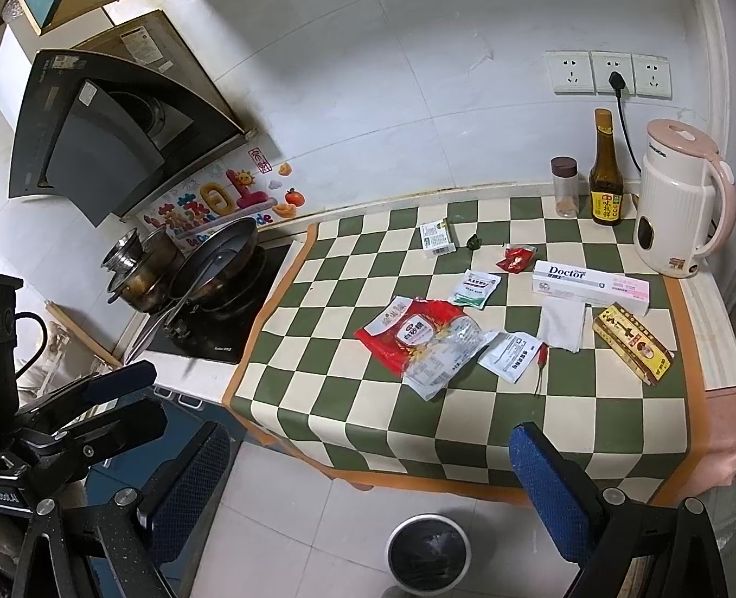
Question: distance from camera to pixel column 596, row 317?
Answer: Maybe 467 mm.

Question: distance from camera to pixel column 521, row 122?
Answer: Maybe 594 mm.

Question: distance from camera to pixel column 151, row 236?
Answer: Maybe 1078 mm.

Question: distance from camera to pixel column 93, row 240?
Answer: Maybe 1057 mm.

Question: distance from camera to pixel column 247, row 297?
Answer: Maybe 876 mm.

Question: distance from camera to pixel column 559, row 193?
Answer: Maybe 614 mm.

